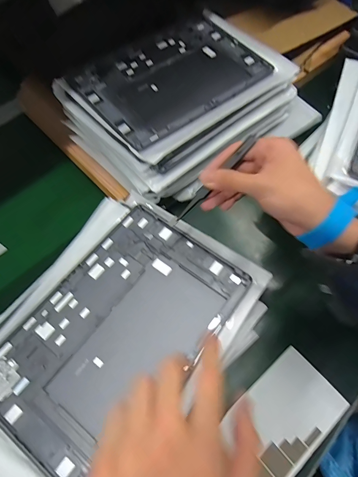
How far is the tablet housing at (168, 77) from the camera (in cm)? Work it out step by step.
Edges: (64, 80), (272, 67)
True size parallel to the image plane ≈ 29.7 cm
Size in the image = √((272 - 64)² + (80 - 67)²) = 208 px
Focal length ≈ 310 px
Depth = focal length × true size / size in the image = 310 × 29.7 / 208 = 44.3 cm
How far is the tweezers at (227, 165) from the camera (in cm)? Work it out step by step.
Edges: (256, 137), (175, 224)
True size parallel to the image plane ≈ 12.0 cm
Size in the image = √((256 - 175)² + (224 - 137)²) = 119 px
Depth = focal length × true size / size in the image = 310 × 12.0 / 119 = 31.3 cm
